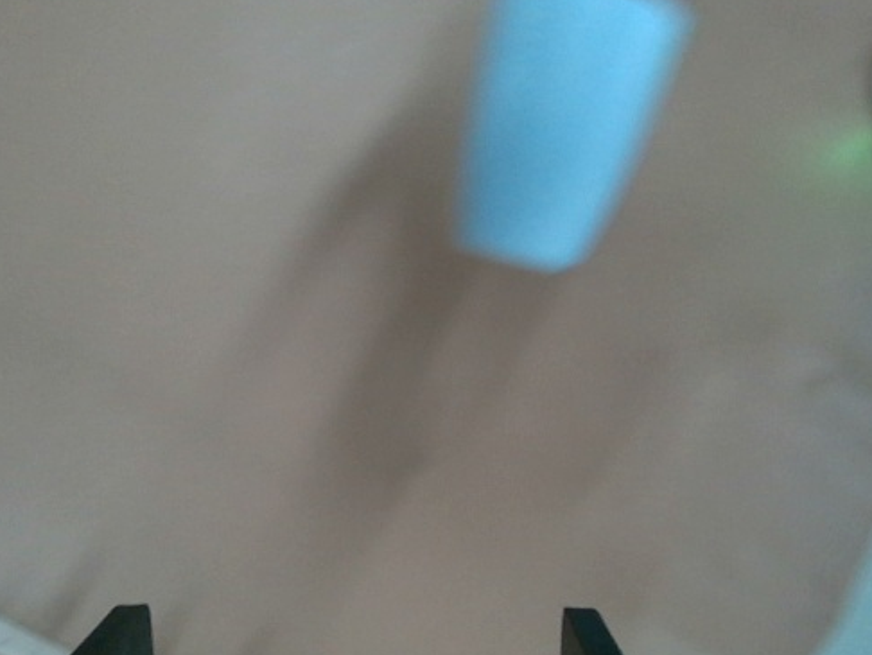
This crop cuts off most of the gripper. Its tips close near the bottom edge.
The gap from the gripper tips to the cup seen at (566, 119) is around 21.7 centimeters.
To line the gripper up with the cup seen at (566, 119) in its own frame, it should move 7.6 centimeters to the right and 15.8 centimeters up.
